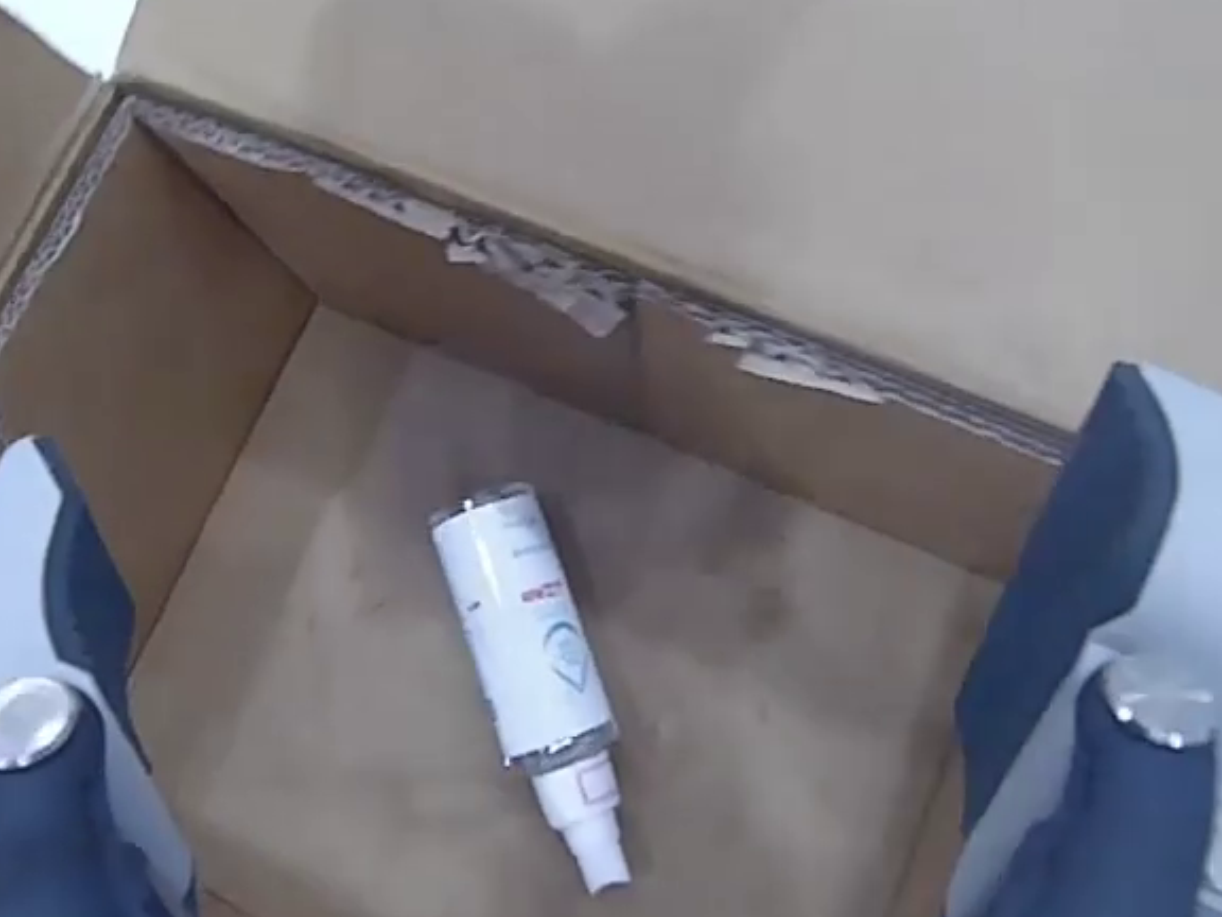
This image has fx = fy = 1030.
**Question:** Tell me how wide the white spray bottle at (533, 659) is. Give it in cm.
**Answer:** 3.7 cm

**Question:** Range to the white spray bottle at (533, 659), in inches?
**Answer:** 13.3 in

